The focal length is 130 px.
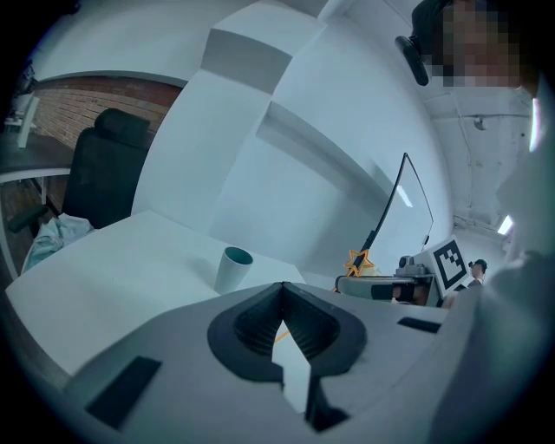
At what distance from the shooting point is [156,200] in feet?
1.527

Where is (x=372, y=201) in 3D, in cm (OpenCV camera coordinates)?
(82.7, -15.9, 100.5)

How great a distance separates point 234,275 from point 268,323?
0.788ft

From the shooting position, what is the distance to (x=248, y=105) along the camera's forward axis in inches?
18.19

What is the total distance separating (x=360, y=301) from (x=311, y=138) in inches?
33.37

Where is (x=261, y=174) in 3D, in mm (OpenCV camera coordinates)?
(-99, -261, 733)

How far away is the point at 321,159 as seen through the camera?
0.796m

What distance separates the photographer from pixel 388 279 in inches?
5.06

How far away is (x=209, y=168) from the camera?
0.496 m

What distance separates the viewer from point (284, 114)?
57.7 cm

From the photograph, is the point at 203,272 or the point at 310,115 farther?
the point at 310,115

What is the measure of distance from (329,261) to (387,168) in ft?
2.830

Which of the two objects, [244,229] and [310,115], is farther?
[244,229]

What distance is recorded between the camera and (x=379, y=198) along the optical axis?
98.4 centimetres

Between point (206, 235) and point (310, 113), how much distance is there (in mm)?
794

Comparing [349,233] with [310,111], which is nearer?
[310,111]

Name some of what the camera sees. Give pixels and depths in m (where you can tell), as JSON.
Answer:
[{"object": "cup", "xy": [231, 269], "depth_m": 0.286}, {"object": "star", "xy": [357, 259]}]

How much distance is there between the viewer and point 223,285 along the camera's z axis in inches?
11.74
